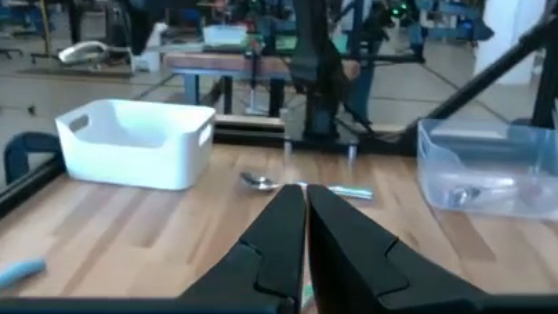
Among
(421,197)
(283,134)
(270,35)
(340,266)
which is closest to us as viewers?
(340,266)

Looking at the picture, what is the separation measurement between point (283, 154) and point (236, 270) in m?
0.671

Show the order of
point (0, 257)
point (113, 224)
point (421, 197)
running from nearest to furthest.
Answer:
point (0, 257) < point (113, 224) < point (421, 197)

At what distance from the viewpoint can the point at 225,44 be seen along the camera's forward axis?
6.786 feet

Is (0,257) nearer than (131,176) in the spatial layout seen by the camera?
Yes

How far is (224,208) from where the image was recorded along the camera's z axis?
54.7cm

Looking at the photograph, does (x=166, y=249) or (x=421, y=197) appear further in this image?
(x=421, y=197)

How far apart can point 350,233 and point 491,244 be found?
0.477 m

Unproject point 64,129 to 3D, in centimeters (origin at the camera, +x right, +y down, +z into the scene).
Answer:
(-27.5, -3.6, 56.1)

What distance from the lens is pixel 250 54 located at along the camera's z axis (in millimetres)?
1792

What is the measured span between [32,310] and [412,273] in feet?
0.160

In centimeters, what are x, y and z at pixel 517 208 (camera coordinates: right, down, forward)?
(29.1, 6.2, 55.9)

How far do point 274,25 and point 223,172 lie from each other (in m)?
1.404

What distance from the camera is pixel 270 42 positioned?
1.910 meters

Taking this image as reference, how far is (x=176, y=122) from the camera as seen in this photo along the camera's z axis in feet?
2.200

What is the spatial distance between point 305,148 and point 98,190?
337 mm

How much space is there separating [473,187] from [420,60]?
138.3 centimetres

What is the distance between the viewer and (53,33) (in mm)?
5142

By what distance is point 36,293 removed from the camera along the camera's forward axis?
383mm

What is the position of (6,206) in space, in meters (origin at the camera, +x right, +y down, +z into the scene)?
(-0.314, 0.057, 0.507)

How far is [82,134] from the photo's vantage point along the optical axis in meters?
0.644

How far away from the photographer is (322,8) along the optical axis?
26.13 inches

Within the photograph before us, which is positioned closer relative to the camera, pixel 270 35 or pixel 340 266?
pixel 340 266
